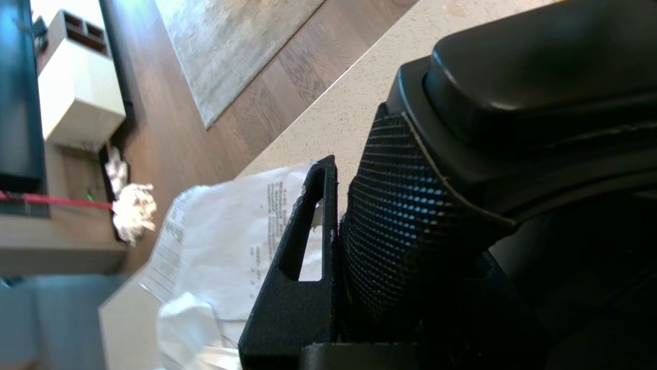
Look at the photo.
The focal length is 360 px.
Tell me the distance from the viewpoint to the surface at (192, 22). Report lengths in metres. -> That's 2.42 meters.
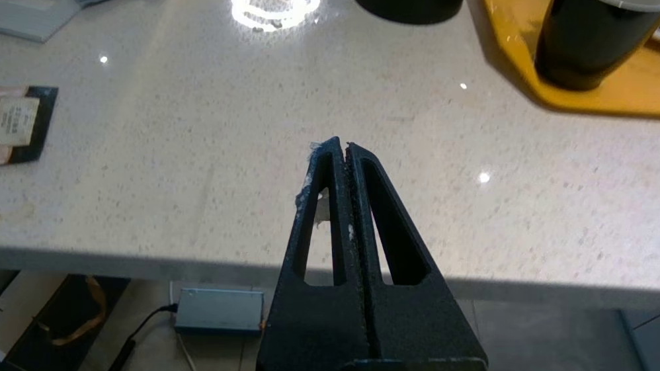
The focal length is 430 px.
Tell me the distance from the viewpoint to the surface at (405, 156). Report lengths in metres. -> That's 0.36 meters.
